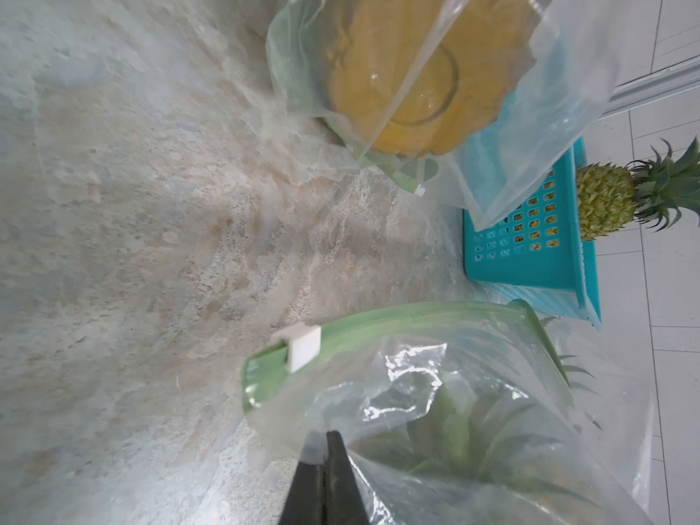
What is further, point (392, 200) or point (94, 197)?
point (392, 200)

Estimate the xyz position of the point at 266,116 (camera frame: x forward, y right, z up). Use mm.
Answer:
(148, -43, 69)

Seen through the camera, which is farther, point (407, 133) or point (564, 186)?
point (564, 186)

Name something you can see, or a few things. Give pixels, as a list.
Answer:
- zip-top bag (419, 377)
- white slider (304, 348)

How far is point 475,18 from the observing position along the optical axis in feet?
0.38

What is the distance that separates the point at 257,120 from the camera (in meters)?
0.14

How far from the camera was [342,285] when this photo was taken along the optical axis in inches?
7.15

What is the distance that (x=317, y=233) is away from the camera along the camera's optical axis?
168mm

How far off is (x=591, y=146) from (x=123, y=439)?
76.8 cm

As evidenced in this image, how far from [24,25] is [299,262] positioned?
121mm

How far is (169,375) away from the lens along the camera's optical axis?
103 mm

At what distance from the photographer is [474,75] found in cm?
13.5

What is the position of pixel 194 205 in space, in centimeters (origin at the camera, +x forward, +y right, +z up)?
(11.6, -6.4, 2.1)

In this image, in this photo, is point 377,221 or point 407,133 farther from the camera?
point 377,221

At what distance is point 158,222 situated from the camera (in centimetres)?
10.5

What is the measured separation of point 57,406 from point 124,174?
0.237ft

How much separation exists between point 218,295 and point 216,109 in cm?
7.6

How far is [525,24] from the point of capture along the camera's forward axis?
12.0 centimetres
